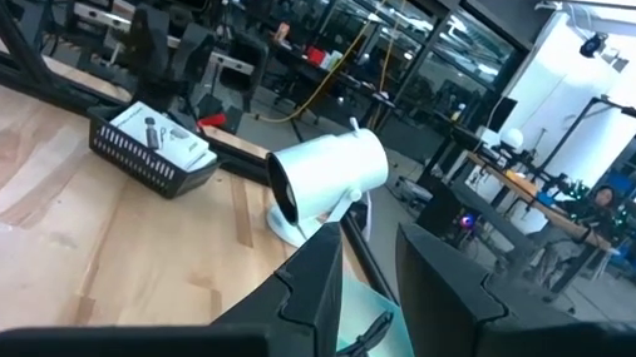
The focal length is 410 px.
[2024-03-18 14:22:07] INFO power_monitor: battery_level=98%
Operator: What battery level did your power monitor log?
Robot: The logged battery level is 98%.
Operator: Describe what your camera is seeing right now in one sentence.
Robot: A tilted view of a workshop shows a wooden tabletop with a white cylindrical object on a stand and a black basket, with dark gripper fingers in the foreground and cluttered desks and a person in the background.
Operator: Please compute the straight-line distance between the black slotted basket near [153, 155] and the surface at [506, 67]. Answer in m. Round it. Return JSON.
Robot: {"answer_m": 4.7}
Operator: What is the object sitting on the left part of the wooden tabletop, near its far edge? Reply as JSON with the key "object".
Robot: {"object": "black slotted basket"}
